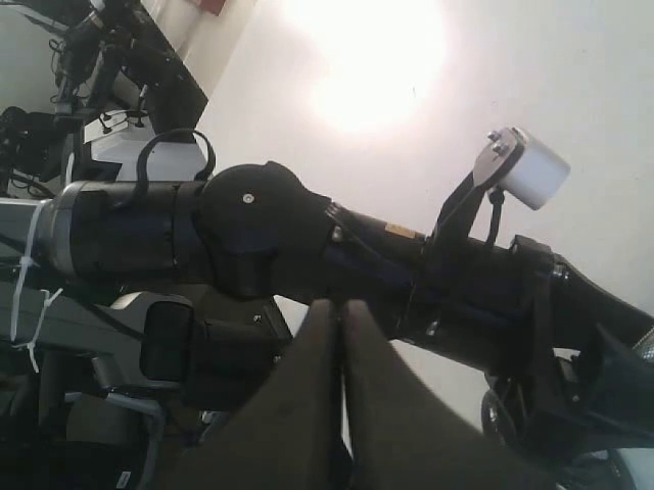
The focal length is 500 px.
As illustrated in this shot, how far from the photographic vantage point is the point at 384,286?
0.258 meters

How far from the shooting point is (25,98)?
2040 millimetres

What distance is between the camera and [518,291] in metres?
0.239

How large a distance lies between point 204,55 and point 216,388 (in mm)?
930

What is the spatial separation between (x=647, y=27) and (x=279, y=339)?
0.442 metres

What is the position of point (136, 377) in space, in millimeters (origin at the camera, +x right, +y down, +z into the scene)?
(-170, 137, 456)

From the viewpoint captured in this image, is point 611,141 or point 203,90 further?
point 203,90

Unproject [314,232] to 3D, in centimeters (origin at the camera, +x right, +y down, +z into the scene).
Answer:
(-0.6, 0.4, 26.6)

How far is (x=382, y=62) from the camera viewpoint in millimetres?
604

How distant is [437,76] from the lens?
1.696ft

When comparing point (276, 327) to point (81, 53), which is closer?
point (276, 327)

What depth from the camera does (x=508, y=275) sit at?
0.788ft

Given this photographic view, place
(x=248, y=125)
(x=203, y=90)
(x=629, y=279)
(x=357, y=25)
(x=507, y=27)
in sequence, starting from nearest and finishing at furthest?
(x=629, y=279) < (x=507, y=27) < (x=357, y=25) < (x=248, y=125) < (x=203, y=90)

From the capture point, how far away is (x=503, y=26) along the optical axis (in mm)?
470

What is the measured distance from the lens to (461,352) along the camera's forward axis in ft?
0.833

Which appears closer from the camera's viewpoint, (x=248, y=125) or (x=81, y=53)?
(x=248, y=125)

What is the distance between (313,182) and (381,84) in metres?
0.145

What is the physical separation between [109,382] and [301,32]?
23.69 inches

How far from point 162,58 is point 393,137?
112.0 cm

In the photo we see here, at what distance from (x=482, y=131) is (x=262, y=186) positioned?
249 millimetres

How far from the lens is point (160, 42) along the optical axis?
160.9cm

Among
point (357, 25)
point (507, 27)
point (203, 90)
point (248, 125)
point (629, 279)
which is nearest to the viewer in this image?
point (629, 279)

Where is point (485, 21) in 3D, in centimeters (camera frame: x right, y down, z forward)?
(15.4, -19.5, 48.9)
